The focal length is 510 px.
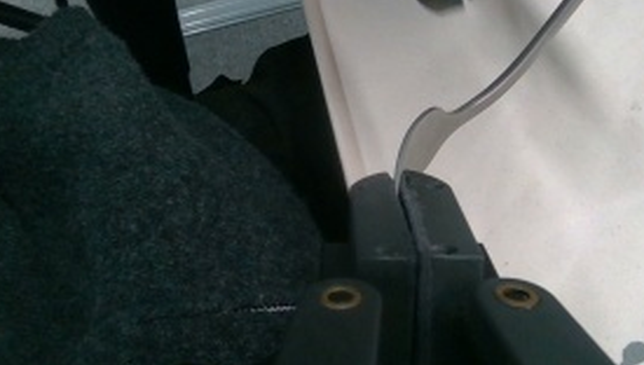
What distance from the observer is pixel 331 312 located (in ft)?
0.228

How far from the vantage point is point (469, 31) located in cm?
25.9

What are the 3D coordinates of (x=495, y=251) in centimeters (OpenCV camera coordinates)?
(6.9, 2.7, 19.7)

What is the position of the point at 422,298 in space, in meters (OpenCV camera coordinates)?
(0.016, 0.019, 0.081)

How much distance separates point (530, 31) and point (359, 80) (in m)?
0.090

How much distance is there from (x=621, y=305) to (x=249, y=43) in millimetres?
1218

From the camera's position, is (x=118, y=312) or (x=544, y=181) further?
(x=544, y=181)

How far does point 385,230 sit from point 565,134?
0.532ft

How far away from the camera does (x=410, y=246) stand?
0.086 m

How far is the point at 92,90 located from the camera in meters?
0.231

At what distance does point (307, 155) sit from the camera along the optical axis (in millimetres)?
303

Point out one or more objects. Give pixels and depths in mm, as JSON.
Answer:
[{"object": "dark sleeve", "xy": [29, 197], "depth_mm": 205}]

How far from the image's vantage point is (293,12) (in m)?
1.316

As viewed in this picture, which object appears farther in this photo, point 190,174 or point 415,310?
point 190,174

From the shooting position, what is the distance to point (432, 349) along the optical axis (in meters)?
0.080

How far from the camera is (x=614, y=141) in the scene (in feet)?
0.697

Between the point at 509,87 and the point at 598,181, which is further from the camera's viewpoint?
the point at 509,87

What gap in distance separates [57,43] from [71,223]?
0.090 m
